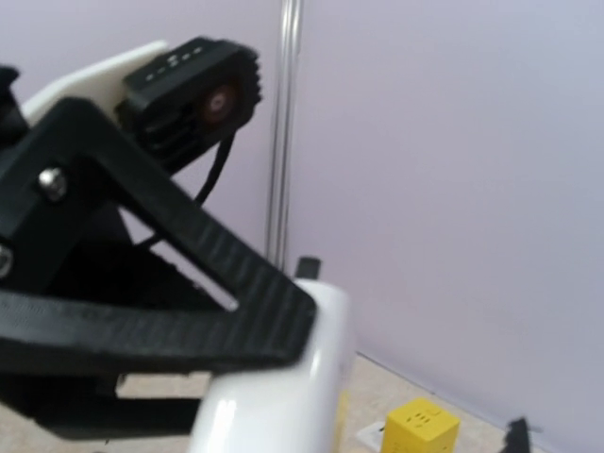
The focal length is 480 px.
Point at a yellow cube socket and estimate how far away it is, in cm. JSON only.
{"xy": [420, 426], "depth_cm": 46.5}
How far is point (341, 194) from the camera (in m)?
0.841
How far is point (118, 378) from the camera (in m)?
0.134
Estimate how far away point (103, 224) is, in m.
0.137
